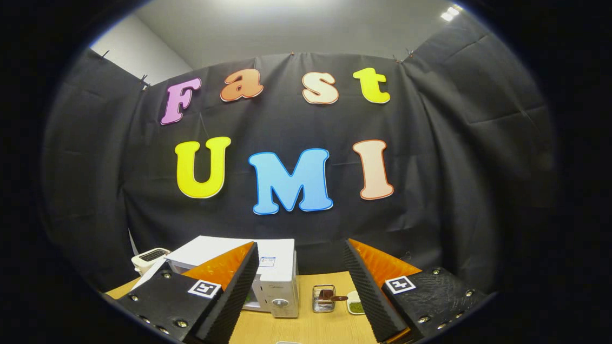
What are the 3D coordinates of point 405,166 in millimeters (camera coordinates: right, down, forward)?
(485, -30, 743)

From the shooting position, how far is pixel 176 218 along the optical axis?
620 mm

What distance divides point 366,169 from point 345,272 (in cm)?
54.3

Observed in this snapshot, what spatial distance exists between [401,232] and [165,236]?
1.159 meters

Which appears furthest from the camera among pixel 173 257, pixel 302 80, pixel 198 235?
pixel 302 80

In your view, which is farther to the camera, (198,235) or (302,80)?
(302,80)

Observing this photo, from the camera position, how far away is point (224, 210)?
672 mm

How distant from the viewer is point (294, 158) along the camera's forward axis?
726mm

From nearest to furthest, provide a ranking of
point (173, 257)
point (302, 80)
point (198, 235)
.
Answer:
point (173, 257), point (198, 235), point (302, 80)

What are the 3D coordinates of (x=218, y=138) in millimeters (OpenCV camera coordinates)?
(-397, -175, 698)

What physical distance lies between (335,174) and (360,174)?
4.50 inches

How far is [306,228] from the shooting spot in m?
0.692

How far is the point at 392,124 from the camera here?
2.529 ft

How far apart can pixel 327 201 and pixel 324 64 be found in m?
0.849

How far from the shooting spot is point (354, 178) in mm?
733

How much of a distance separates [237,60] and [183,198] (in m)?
0.916

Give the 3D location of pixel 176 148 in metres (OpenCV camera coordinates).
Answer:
(-0.630, -0.129, 0.656)

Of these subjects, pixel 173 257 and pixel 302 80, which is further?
pixel 302 80

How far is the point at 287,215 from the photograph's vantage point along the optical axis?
0.696 m

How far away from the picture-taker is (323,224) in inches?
27.50

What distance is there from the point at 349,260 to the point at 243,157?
0.679 m

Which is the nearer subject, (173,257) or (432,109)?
(173,257)

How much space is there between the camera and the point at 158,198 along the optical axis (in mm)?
605
